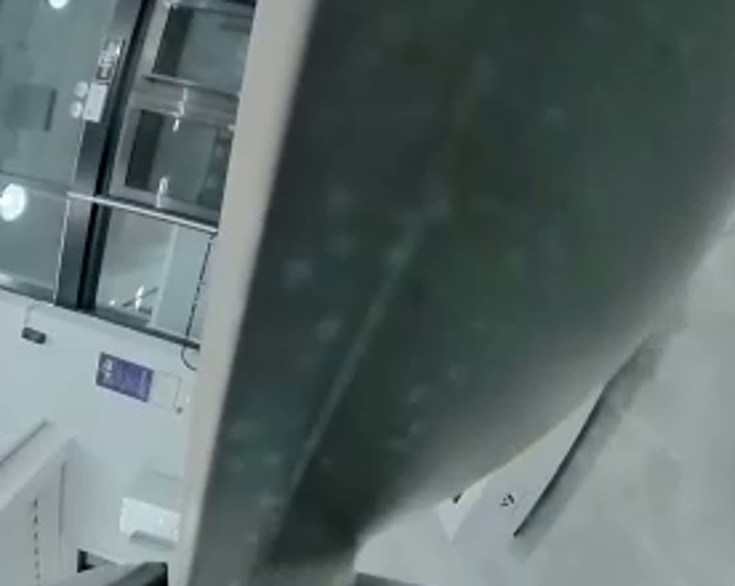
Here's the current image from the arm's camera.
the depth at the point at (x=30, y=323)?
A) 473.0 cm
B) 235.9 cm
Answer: B
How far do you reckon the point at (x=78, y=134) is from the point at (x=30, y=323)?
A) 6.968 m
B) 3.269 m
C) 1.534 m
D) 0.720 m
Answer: C
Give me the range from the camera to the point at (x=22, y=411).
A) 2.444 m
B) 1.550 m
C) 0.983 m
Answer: A
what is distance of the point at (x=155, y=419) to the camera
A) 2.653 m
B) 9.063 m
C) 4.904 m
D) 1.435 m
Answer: A
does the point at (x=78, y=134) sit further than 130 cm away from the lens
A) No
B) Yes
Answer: B
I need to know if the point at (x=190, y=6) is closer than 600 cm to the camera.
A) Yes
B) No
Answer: A
